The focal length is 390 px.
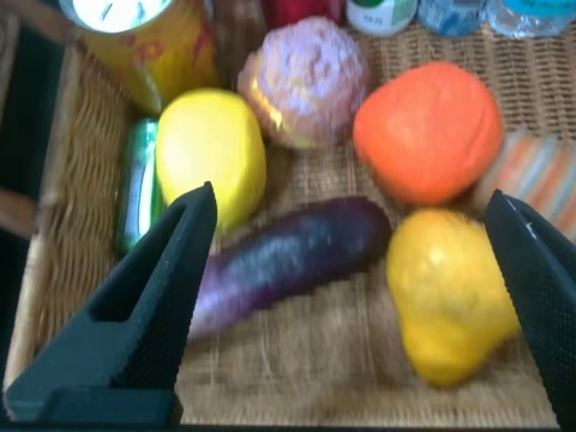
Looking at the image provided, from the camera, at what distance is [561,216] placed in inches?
7.47

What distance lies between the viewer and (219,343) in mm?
227

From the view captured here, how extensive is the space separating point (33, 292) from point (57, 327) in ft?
0.07

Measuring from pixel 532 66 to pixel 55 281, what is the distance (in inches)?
12.63

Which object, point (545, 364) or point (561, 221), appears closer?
point (545, 364)

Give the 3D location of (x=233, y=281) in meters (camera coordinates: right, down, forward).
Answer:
(-0.027, 0.033, 0.197)

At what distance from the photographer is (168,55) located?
0.668 feet

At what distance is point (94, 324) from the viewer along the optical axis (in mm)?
81

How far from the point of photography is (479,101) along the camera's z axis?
0.19m

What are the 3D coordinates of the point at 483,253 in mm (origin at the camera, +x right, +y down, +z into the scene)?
(87, 17, 166)

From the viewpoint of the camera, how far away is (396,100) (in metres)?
0.20

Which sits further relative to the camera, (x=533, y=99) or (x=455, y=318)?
(x=533, y=99)

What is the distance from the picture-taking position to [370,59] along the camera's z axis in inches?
10.64

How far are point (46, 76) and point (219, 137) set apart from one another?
0.18m

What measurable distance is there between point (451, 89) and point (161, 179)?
0.503 feet

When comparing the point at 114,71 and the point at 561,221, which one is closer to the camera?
the point at 561,221

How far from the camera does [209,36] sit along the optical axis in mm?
219

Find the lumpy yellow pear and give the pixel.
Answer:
(450, 294)
